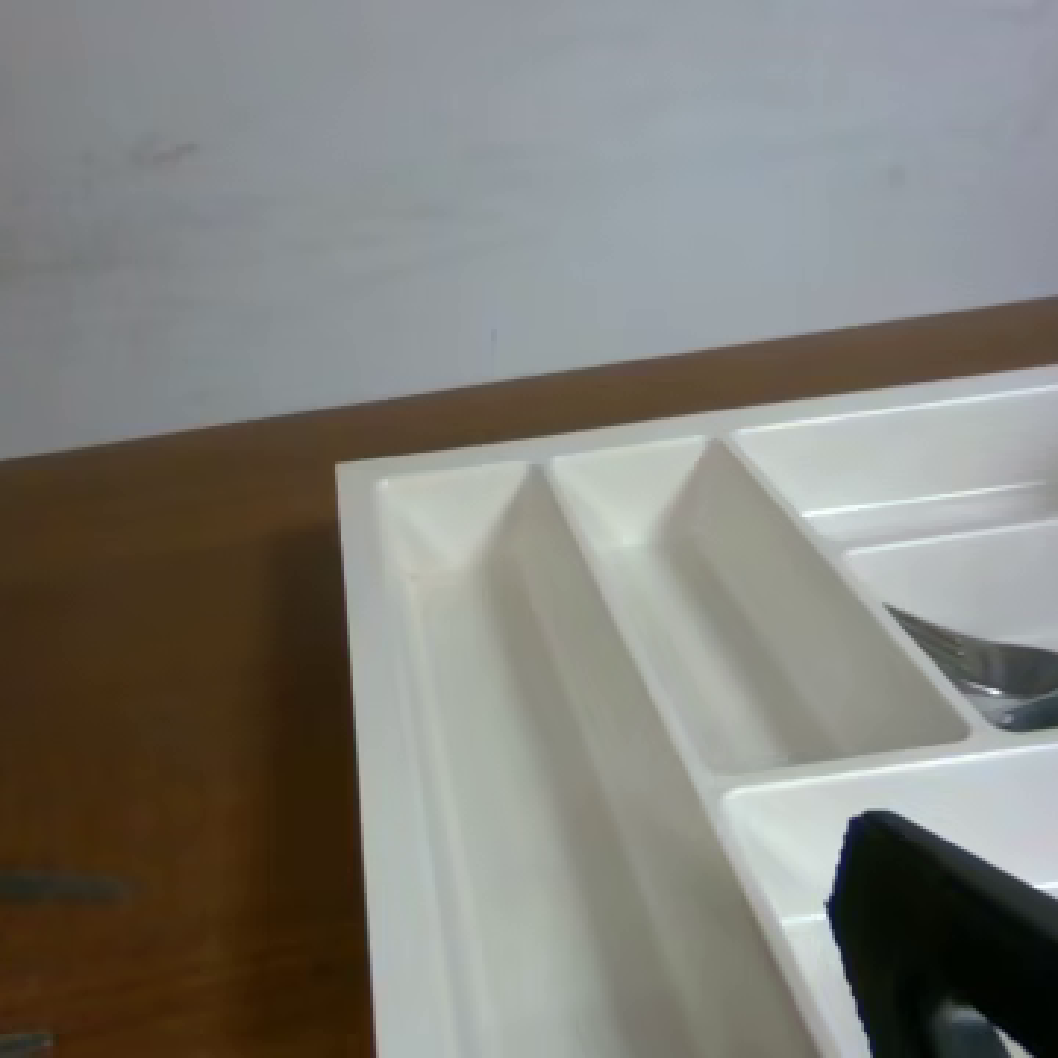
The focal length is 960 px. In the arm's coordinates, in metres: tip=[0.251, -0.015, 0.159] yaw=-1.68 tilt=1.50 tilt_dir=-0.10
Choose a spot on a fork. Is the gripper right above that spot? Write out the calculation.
Fork: at (1012, 671)
Going straight down, the gripper lands: below the picture
Offset right in the picture ≈ 0.207 m
Offset up in the picture ≈ 0.202 m
Picture right, in the arm's axes = (cos(yaw), sin(yaw)) = (cos(-1.68), sin(-1.68)) = (-0.109, -0.994)
Picture up, in the arm's axes = (-sin(yaw), cos(yaw)) = (0.994, -0.109)
Move = offset right × picture right + offset up × picture up = 0.207 × (-0.109, -0.994) + 0.202 × (0.994, -0.109) = (0.178, -0.228) m
Target = tip + move = (0.251, -0.015) + (0.178, -0.228) = (0.429, -0.243) m
Length of the move = √(0.178² + (-0.228)²) = 0.289 m
Lined up (within 0.02 m)? 0.289 ≥ 0.02, so no
